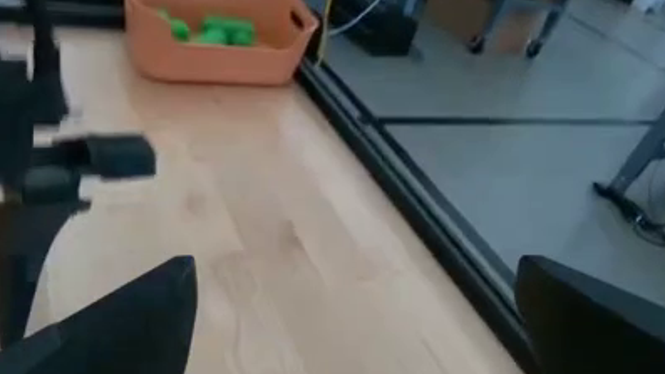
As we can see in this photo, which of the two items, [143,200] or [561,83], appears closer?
[143,200]

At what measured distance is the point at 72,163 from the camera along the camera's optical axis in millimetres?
227

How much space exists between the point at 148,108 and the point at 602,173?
103.81 inches

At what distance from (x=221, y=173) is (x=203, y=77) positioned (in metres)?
0.150

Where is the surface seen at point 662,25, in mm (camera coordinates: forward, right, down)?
(5342, 3176, -1553)

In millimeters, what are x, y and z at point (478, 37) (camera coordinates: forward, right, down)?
(3445, 911, -939)

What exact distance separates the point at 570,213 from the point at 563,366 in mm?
2397

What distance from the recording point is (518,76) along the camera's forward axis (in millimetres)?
3428

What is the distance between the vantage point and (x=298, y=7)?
63.8 centimetres

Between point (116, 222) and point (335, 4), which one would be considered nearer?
point (116, 222)

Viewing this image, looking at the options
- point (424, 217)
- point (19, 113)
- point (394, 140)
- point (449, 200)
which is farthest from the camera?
point (394, 140)

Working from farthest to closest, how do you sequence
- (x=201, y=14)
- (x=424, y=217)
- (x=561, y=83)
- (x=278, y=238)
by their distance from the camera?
(x=561, y=83) → (x=201, y=14) → (x=424, y=217) → (x=278, y=238)

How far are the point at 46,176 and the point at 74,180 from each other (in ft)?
0.040

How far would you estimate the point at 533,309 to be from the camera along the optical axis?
0.101m

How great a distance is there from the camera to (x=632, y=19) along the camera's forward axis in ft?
17.772

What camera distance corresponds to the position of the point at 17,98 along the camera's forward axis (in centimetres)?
16.6

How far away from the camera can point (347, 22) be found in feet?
10.013

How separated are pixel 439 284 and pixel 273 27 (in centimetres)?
38.6

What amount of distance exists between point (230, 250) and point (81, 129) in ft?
0.585

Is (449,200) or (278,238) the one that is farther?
(449,200)

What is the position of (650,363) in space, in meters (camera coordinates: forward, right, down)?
(0.072, 0.041, 0.023)

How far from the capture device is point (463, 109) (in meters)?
2.798

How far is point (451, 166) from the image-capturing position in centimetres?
230.2
